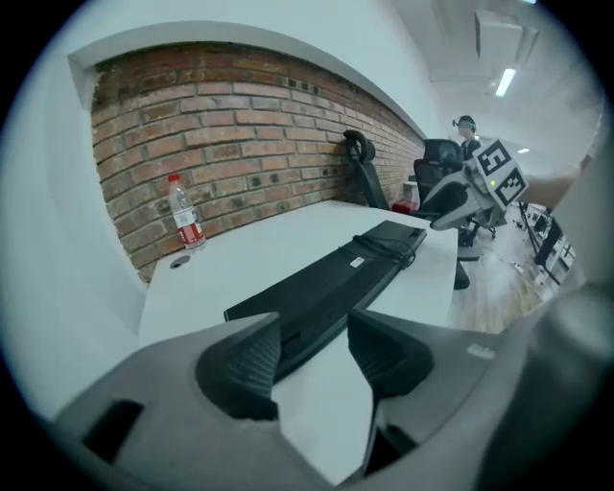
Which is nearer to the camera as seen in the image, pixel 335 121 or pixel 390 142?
pixel 335 121

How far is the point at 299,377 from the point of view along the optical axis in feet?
0.397

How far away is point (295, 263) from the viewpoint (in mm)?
299

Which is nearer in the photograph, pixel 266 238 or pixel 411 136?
pixel 266 238

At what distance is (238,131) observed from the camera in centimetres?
38.8

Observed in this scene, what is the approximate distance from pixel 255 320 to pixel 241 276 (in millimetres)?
220

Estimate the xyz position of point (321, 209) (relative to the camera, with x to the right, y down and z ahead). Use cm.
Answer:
(4.7, -14.7, 61.4)

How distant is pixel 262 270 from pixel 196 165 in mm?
395

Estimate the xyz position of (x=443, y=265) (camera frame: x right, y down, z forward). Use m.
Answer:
(0.280, 0.045, 0.243)

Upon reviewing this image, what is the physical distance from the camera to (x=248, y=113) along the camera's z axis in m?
0.381

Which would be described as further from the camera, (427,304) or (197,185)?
(197,185)

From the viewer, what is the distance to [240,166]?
43.7cm

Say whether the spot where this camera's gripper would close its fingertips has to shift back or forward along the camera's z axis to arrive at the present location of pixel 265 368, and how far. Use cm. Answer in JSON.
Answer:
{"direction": "back", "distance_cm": 3.7}

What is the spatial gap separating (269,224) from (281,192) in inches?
6.46

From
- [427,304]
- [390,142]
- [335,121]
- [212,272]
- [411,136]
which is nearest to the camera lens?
[427,304]

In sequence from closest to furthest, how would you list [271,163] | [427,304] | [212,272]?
1. [427,304]
2. [212,272]
3. [271,163]

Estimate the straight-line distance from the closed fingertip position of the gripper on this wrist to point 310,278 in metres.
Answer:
0.117

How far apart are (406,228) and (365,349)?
348 millimetres

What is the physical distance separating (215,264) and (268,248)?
13.5 centimetres

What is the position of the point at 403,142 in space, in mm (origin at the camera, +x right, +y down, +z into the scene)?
(1027, -1130, 1262)

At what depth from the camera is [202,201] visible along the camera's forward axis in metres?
0.397

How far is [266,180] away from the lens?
0.517 meters

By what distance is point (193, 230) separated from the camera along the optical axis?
337mm

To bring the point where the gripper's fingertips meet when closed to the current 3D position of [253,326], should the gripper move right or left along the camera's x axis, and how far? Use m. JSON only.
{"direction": "left", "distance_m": 0.039}

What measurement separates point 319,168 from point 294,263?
553 millimetres

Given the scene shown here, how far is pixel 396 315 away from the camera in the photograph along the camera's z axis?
0.564 ft

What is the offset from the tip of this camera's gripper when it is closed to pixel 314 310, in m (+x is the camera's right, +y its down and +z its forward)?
(-0.004, 0.031, 0.064)
